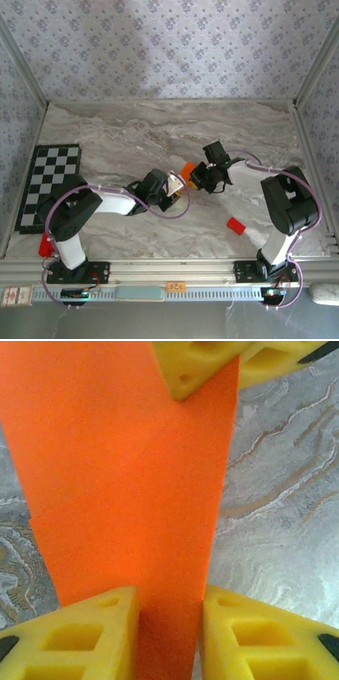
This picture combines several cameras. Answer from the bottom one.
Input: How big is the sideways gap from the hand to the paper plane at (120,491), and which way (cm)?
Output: 1.6 cm to the left
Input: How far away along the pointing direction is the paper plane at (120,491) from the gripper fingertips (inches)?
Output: 1.2 in
